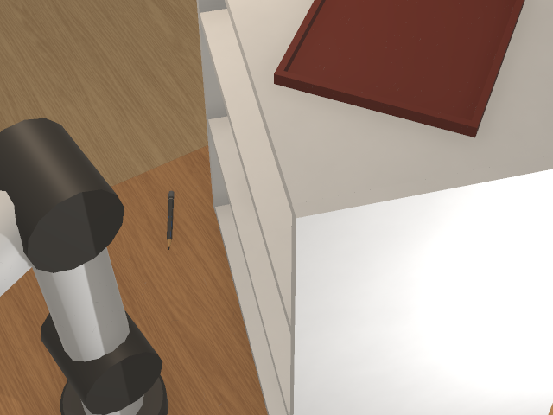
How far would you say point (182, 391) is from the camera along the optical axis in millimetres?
1441

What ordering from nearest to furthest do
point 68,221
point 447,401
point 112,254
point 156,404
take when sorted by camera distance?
point 68,221
point 447,401
point 156,404
point 112,254

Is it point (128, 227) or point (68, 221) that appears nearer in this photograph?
point (68, 221)

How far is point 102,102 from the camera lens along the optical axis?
264.2cm

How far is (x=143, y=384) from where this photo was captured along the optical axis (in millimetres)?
1303

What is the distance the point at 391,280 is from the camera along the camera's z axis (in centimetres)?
98.8

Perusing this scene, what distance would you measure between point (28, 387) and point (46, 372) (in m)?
0.031

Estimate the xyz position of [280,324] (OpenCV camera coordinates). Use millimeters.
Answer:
(5, 137, 1265)

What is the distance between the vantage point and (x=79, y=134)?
8.451ft

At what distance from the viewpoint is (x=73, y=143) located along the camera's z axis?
1.072 metres

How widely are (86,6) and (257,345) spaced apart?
64.56 inches

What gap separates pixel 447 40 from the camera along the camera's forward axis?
1.010 m

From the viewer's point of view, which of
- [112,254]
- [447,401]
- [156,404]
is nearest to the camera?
[447,401]

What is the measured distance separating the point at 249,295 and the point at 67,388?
0.926 feet

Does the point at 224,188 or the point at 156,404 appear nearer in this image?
the point at 156,404

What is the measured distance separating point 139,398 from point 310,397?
0.285 meters

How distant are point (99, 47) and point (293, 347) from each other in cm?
186.2

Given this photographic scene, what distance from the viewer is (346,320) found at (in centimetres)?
102.3

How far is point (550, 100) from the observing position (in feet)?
3.164

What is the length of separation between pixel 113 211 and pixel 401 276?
0.933 feet

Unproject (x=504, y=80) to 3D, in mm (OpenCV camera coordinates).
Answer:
(206, -115, 980)

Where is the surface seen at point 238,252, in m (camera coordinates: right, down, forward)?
(-0.056, 0.064, 1.566)

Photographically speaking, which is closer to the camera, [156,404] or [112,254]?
[156,404]
